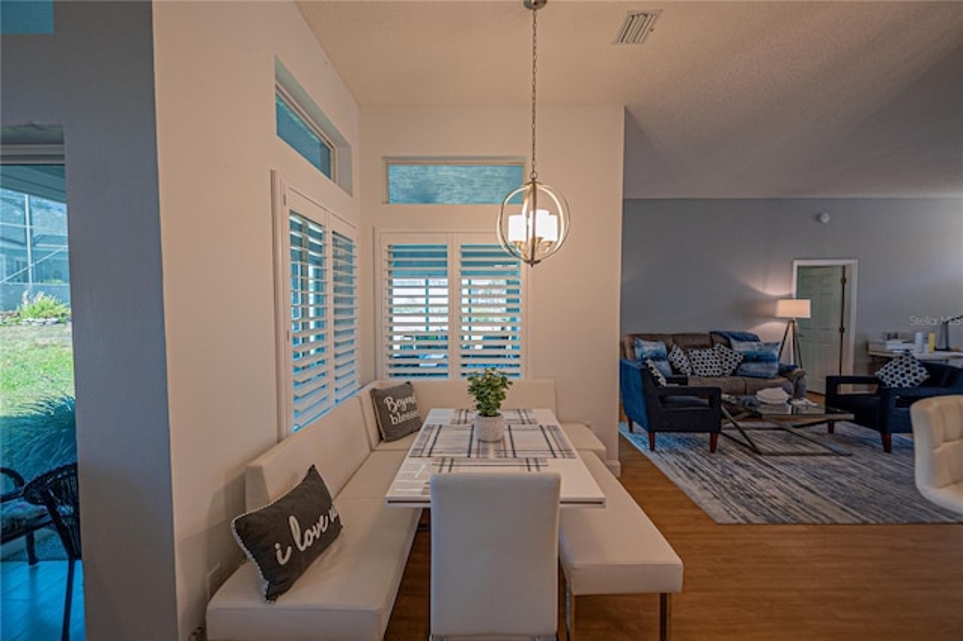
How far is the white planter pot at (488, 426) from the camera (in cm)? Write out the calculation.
Endpoints: (474, 428), (506, 428)
True size: about 16.1 cm
Size in the image = 506 - 474 = 32 px
Focal length: about 430 px
Distance from the camera = focal length * true size / size in the image = 430 * 16.1 / 32 = 216.3 cm
